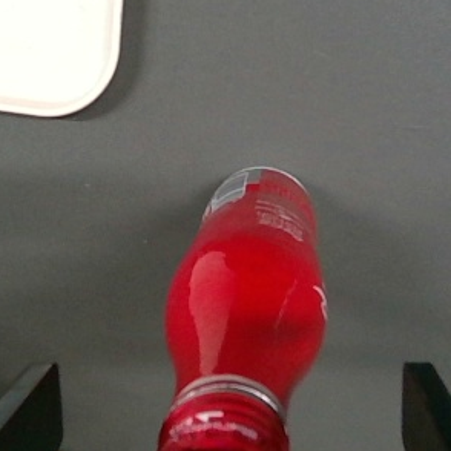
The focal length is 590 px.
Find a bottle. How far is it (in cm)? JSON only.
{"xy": [243, 312], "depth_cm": 15.8}
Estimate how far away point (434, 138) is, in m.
0.281
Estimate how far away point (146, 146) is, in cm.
28.5
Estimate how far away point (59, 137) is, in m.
0.285
